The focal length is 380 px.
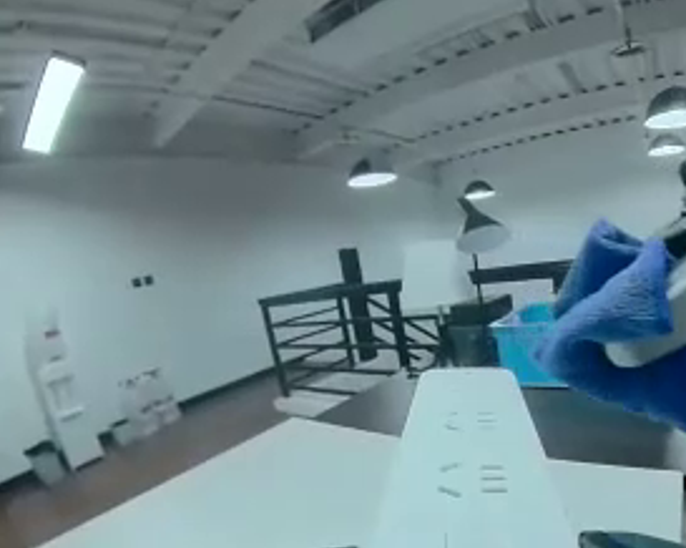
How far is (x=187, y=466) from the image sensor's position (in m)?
2.538

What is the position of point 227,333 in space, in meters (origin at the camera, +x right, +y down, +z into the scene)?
(-1.320, 0.639, 4.361)

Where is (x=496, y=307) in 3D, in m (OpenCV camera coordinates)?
(0.519, 0.109, 1.218)

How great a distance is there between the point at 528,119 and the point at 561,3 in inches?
87.19

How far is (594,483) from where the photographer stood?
0.349 metres

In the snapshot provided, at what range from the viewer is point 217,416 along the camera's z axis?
139.88 inches

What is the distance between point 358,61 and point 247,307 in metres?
2.862

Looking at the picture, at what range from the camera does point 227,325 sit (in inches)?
172.19

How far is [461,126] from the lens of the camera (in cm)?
516.9

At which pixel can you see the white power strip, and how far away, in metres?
[468, 506], 0.098 metres

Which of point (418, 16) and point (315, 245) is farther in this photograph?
point (315, 245)

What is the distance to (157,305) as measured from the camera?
395.8cm

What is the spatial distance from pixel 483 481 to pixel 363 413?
0.756m

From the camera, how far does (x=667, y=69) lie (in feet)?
10.212

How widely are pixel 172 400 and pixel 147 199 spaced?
2050 millimetres

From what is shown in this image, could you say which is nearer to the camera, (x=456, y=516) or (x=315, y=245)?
(x=456, y=516)

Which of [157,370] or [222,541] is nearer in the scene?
[222,541]

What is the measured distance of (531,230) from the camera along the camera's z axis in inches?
195.30
